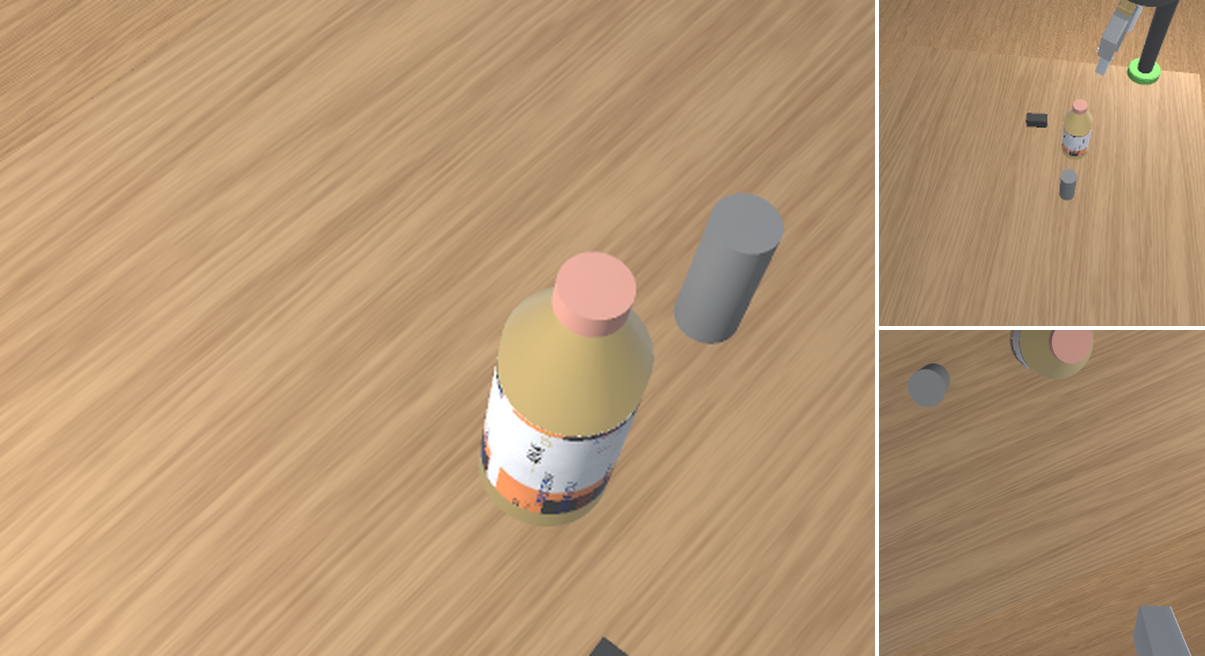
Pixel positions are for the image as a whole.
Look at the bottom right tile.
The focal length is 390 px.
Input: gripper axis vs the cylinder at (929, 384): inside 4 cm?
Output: no
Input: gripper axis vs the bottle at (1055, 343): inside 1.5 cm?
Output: no
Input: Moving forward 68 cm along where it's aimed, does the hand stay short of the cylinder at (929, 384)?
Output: no
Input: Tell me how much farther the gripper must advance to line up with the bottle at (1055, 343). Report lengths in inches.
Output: About 9.0 in.
